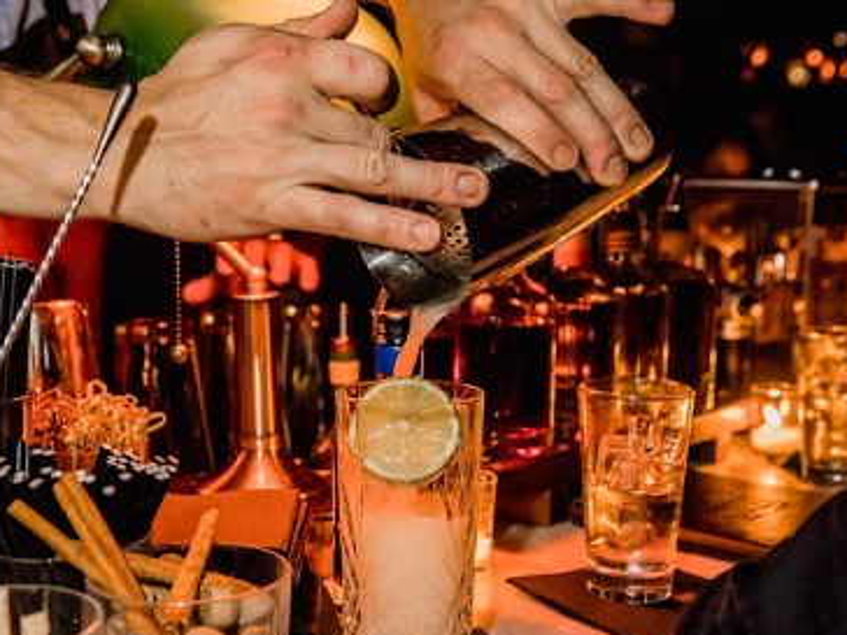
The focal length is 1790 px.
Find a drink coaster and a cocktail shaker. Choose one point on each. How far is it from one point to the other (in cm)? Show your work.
Drink coaster: pixel (610, 610), depth ≈ 99.4 cm
Cocktail shaker: pixel (508, 205), depth ≈ 90.7 cm
Offset in the image plane ≈ 22.6 cm
Depth offset = 99.4 - 90.7 = 8.7 cm
Total distance = sqrt(offset in the image plane^2 + depth offset^2) = sqrt(22.6^2 + 8.7^2) = 24.2 cm
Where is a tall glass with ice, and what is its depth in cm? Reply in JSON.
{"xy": [408, 529], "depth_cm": 90.5}
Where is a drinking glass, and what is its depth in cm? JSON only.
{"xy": [634, 482], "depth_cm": 103.2}
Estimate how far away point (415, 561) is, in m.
0.906
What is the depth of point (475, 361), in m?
1.248
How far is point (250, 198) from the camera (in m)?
0.869
